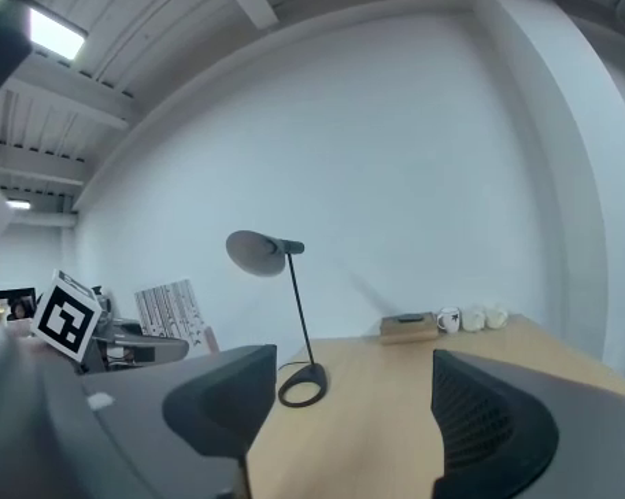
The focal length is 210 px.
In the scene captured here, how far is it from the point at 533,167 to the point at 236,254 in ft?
4.030

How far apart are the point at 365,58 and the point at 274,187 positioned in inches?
34.58

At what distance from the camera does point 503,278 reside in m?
0.650

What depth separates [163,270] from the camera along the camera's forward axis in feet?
4.780

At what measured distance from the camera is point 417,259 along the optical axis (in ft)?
2.625

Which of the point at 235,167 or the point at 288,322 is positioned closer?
the point at 288,322

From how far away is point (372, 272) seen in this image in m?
0.876

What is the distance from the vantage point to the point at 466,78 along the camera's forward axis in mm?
675

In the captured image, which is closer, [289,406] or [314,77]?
[289,406]

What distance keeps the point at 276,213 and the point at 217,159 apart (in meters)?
0.595

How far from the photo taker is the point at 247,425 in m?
0.068

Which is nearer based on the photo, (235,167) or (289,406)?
(289,406)

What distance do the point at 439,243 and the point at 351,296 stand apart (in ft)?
1.486

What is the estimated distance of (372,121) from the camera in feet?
2.846

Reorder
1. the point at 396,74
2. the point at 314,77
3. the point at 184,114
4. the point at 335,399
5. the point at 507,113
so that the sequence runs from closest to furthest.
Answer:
the point at 335,399 < the point at 507,113 < the point at 396,74 < the point at 314,77 < the point at 184,114

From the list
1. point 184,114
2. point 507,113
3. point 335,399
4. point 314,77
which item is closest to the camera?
point 335,399

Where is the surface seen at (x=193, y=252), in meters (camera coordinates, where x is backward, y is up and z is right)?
(-1.305, -0.022, -0.776)

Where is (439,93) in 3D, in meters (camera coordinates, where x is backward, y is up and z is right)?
(-0.737, 0.761, 0.577)

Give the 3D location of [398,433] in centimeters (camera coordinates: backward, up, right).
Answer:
(-31.3, -37.7, 15.7)

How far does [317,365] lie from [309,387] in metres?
0.103

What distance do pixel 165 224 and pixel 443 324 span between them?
1855 millimetres

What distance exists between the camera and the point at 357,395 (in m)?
0.482

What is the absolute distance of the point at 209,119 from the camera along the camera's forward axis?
1291 millimetres
